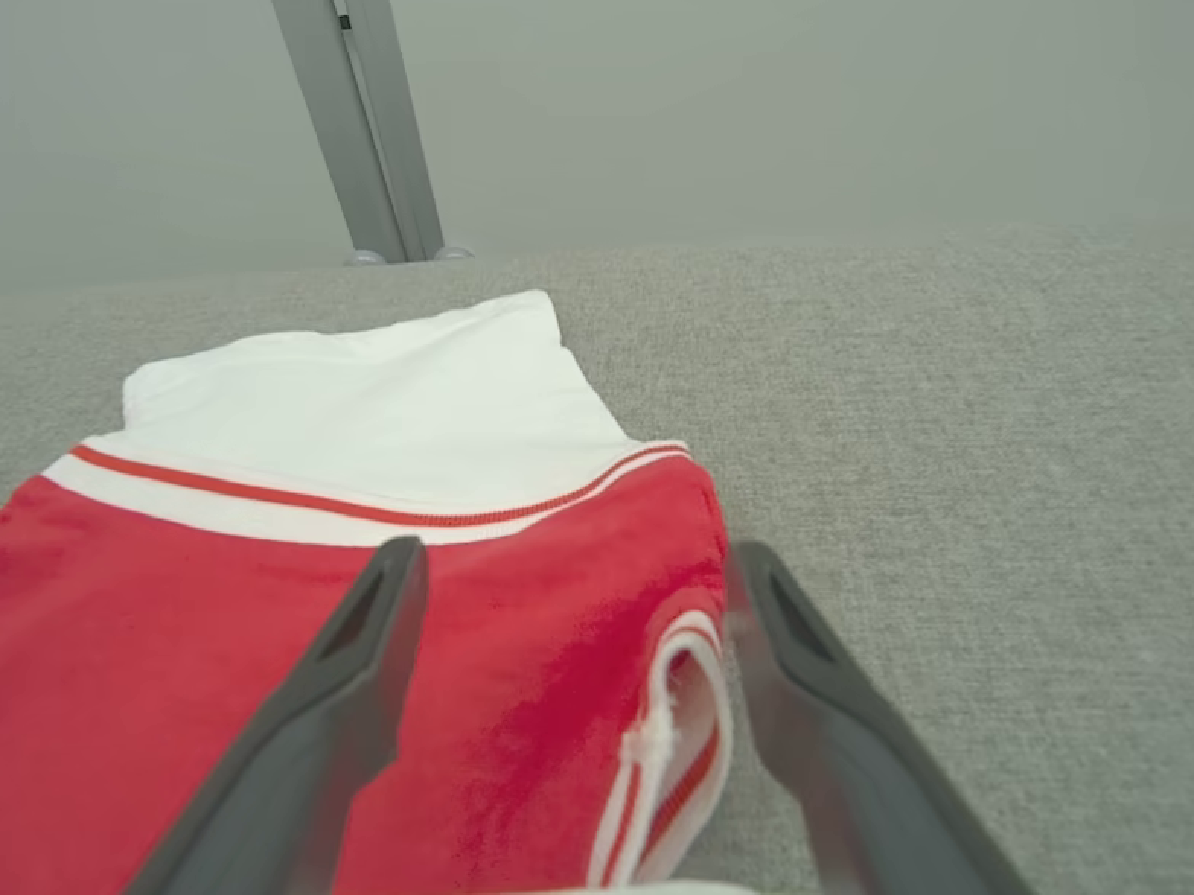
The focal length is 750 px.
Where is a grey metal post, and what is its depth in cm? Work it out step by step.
Location: (349, 108)
Edge pixels: (309, 115), (409, 92)
Apparent size = √((409 − 309)² + (115 − 92)²) = 103 px
Real size ≈ 7.5 cm
Depth = focal length × real size / apparent size = 750 × 7.5 / 103 = 54.6 cm
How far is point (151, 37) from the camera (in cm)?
49.9
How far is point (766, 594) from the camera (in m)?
0.094
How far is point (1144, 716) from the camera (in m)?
0.129
